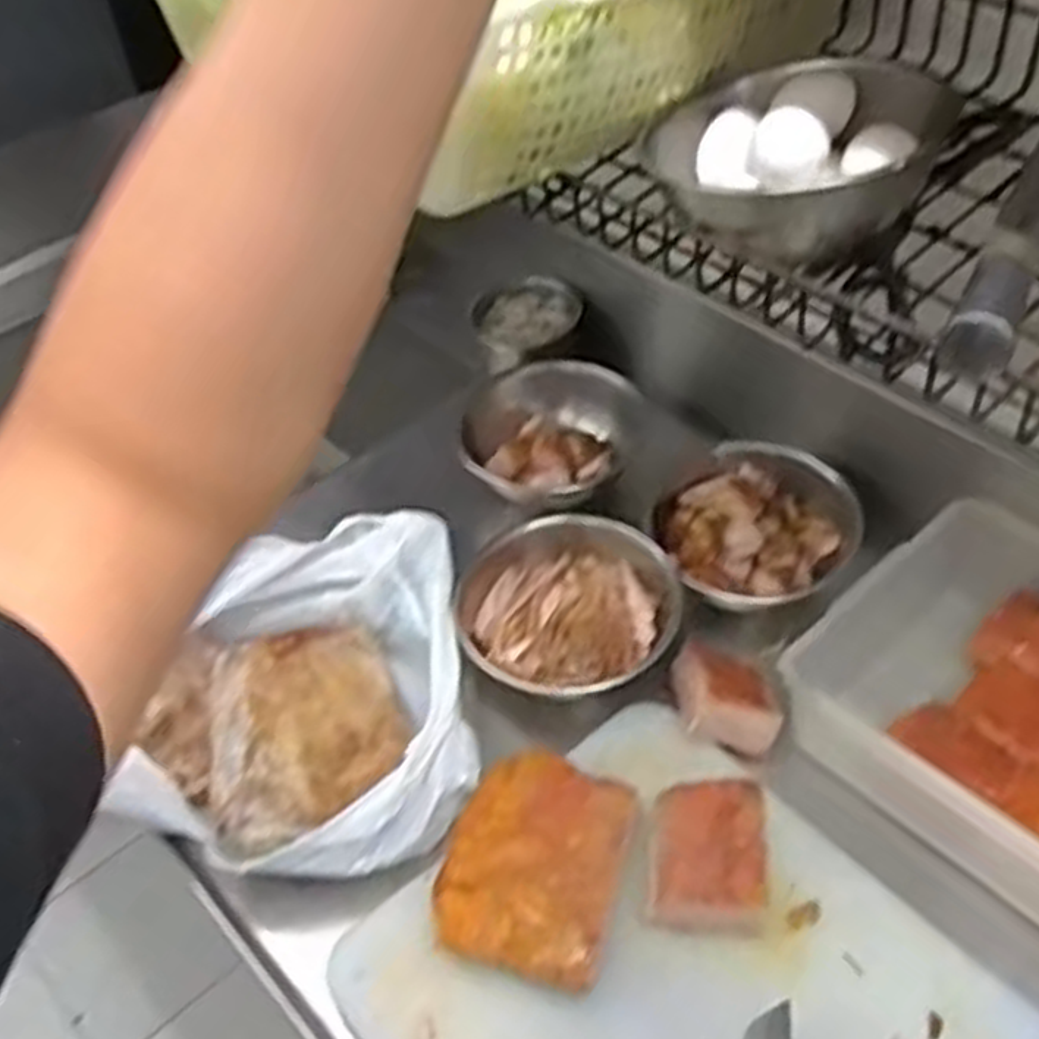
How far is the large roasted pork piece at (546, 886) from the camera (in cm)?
77.9
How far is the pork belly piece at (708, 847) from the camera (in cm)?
76.6
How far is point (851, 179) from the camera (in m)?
0.585
